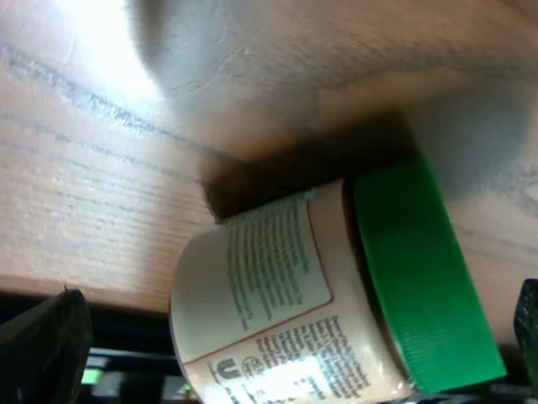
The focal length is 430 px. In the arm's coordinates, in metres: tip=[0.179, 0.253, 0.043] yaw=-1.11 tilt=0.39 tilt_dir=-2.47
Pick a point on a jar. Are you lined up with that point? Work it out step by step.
Jar: at (328, 313)
Spot straight below the gripper: (278, 144)
Error right in the picture: about 0.010 m
Error up in the picture: about -0.014 m
Picture right, in the arm's axes = (cos(yaw), sin(yaw)) = (cos(-1.11), sin(-1.11)) = (0.445, -0.896)
Picture up, in the arm's axes = (-sin(yaw), cos(yaw)) = (0.896, 0.445)
Move = error right * picture right + error up * picture up = 0.010 * (0.445, -0.896) + (-0.014) * (0.896, 0.445) = (-0.008, -0.015) m
New position = tip + move = (0.179, 0.253) + (-0.008, -0.015) = (0.171, 0.238) m
Length of the move = sqrt((-0.008)^2 + (-0.015)^2) = 0.017 m
Lined up (within 0.02 m)? 0.017 < 0.02, so yes
